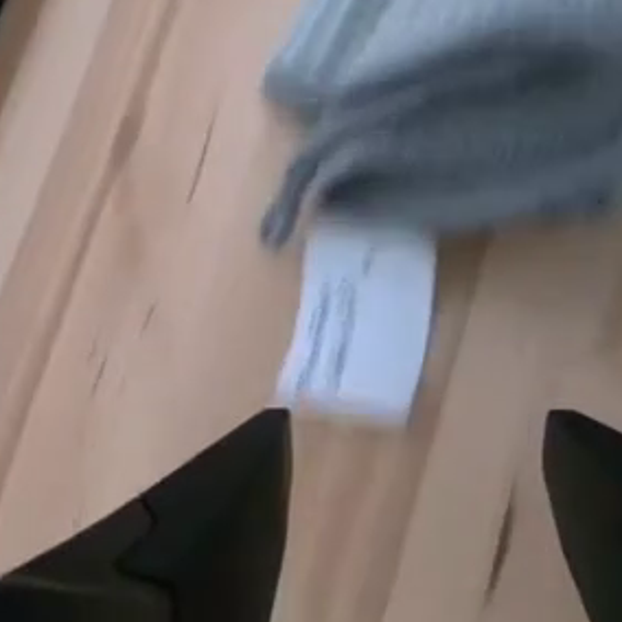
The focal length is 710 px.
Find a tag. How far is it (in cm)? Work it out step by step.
Location: (358, 318)
Endpoints: (341, 419), (380, 228)
Size in the image = √((380 - 341)² + (419 - 228)²) = 195 px
Real size ≈ 5.0 cm
Depth = focal length · real size / size in the image = 710 · 5.0 / 195 = 18.2 cm
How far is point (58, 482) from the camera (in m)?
0.19
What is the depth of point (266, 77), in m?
0.20
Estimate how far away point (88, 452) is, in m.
0.19
